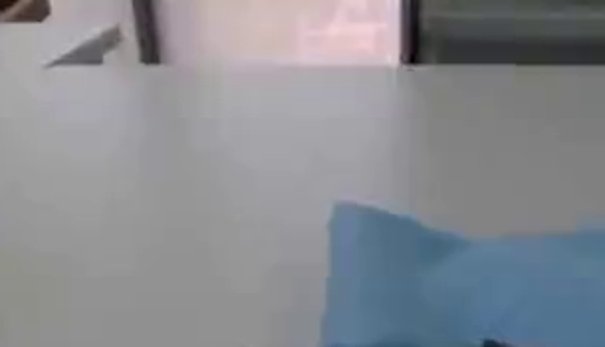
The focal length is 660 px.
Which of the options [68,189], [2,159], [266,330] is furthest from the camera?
[2,159]

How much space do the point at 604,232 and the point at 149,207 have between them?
0.23 m

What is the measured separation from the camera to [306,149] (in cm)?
40.8

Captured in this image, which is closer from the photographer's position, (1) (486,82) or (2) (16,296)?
(2) (16,296)

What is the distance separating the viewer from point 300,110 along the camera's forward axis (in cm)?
47.7

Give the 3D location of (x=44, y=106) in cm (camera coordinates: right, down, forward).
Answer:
(-20.2, -5.2, 52.4)

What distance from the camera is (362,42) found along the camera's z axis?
5.553ft

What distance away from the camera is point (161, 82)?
1.841 ft

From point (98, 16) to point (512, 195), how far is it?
168.6cm

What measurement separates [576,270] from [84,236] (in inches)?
9.00

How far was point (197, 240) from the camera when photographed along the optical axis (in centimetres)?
31.4

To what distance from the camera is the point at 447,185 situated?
1.153 ft

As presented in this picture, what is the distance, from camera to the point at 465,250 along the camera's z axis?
0.927 feet

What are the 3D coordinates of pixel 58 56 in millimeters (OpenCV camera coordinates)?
(-243, -116, 669)

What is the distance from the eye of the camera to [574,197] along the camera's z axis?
1.084 ft

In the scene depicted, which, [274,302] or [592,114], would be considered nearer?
[274,302]

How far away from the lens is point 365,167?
0.38m

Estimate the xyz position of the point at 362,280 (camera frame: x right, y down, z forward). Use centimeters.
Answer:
(2.3, 4.1, 24.9)

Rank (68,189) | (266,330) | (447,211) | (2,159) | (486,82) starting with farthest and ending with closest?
(486,82) → (2,159) → (68,189) → (447,211) → (266,330)

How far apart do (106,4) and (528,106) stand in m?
1.57

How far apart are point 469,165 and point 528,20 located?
2.469 ft

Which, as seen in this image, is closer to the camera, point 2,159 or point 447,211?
point 447,211

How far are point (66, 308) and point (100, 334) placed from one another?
0.03 metres
